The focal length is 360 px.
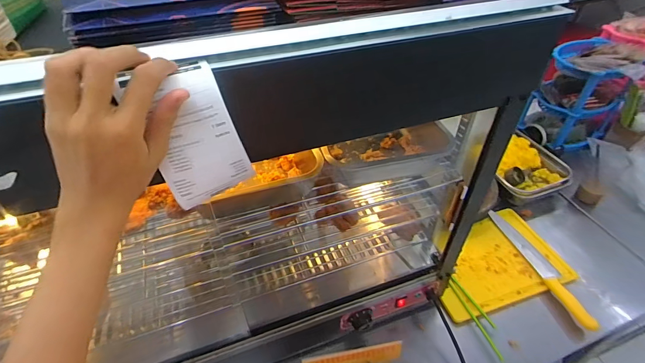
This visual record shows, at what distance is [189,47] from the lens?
316 mm

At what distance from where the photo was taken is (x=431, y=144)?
62.7cm

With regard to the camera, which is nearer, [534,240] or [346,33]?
[346,33]

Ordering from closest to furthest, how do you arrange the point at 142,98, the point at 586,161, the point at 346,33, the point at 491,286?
the point at 142,98
the point at 346,33
the point at 491,286
the point at 586,161

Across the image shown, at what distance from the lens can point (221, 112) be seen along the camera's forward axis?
1.009 ft

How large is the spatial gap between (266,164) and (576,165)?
1.01 metres

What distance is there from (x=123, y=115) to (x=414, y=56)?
41.9 cm

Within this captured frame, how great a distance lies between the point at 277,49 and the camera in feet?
1.11

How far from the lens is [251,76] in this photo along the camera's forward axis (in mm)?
616

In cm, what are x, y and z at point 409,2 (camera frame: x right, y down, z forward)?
(9.2, -19.1, 38.2)

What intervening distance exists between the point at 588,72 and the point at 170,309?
122.9cm

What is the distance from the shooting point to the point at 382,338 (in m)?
0.83

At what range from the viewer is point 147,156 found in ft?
0.94

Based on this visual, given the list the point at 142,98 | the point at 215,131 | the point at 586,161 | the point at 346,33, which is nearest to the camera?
the point at 142,98

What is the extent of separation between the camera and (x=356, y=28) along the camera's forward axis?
14.21 inches

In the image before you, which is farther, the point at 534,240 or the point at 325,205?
the point at 534,240

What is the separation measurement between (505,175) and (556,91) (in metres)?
0.39

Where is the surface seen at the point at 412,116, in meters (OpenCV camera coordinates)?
(0.148, -0.107, 0.591)

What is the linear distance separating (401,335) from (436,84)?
22.33 inches

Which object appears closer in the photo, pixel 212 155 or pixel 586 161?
pixel 212 155

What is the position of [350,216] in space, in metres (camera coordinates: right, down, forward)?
(0.049, 0.061, 0.634)

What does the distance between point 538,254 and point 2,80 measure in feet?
3.33

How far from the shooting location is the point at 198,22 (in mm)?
318
